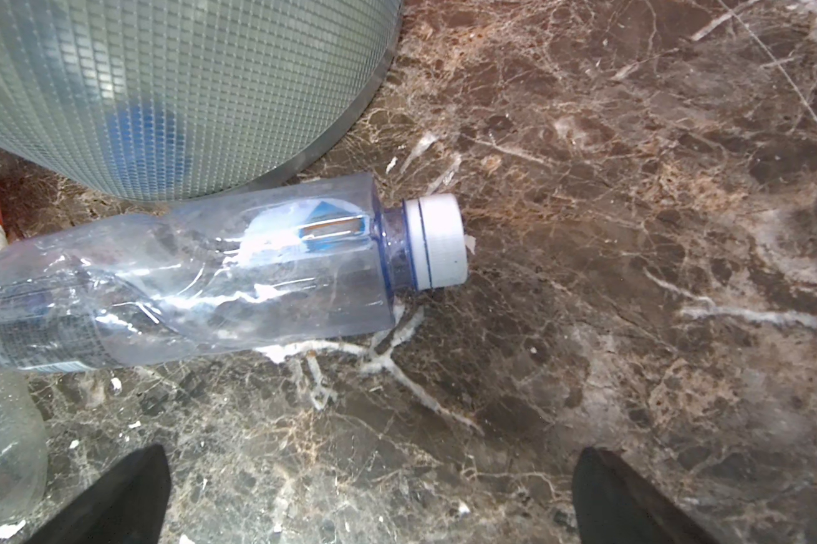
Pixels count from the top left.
which is bigger, the bottle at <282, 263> or the white cap at <432, 214>, in real life?
The bottle.
Which way, left or right, should the white cap at <432, 214> be dragged across the image to reach the bottle?
Left.
